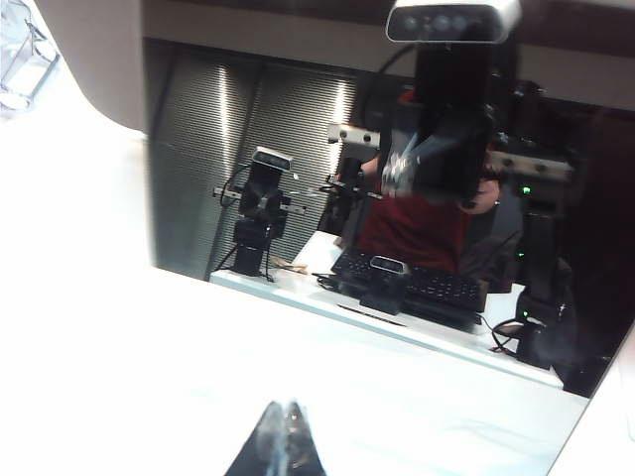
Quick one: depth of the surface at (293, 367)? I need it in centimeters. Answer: 28.0 cm
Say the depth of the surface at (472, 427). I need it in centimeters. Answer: 25.5 cm
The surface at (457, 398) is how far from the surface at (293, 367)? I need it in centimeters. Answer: 9.9 cm
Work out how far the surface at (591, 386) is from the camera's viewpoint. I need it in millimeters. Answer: 262 mm
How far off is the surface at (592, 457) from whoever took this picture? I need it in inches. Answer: 9.6 in
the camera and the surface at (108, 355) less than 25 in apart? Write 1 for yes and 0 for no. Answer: 1
